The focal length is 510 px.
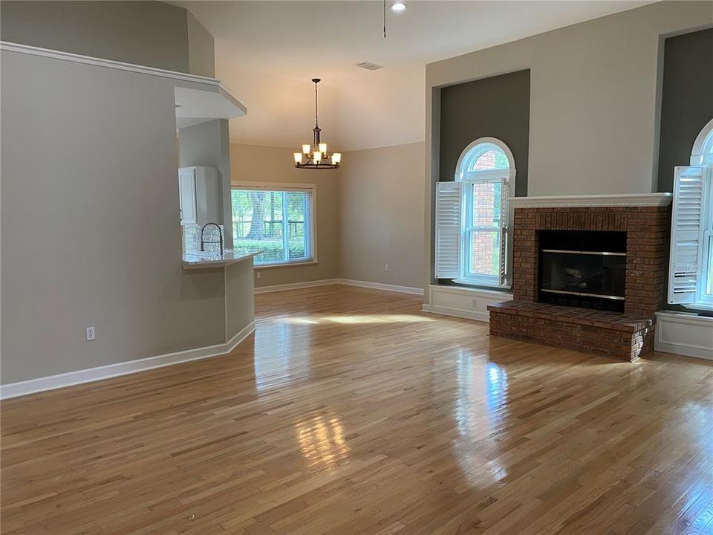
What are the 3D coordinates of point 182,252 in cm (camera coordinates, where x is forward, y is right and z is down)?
(496, -168, -15)

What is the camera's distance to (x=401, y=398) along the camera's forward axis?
401 cm

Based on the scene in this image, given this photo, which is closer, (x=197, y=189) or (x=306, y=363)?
(x=306, y=363)

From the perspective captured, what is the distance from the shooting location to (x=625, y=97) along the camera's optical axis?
17.5ft

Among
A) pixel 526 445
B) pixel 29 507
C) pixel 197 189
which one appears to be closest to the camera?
pixel 29 507

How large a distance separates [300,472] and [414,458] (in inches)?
26.4

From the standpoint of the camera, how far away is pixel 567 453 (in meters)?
3.07

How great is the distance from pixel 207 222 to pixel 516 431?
426cm

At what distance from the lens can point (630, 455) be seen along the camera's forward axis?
3.05m

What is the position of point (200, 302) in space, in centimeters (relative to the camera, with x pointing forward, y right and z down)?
(512, -155, 34)

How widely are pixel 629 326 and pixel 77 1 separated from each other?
5690mm

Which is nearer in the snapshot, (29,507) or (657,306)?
(29,507)

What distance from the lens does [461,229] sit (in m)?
7.09

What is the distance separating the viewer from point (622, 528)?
2334 mm

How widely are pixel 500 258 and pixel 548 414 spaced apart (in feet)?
10.5

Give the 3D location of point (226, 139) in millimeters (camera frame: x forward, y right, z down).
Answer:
(6074, -1540, -1513)

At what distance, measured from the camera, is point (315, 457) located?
3043 mm

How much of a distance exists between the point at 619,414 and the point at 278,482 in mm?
2469

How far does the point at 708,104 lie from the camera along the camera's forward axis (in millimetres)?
4914

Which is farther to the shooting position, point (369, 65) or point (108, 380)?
point (369, 65)

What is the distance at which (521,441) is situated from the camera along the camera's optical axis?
3236 millimetres

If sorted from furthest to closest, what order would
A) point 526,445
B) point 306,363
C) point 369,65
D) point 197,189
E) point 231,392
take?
point 369,65, point 197,189, point 306,363, point 231,392, point 526,445

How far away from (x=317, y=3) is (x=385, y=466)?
4183 millimetres
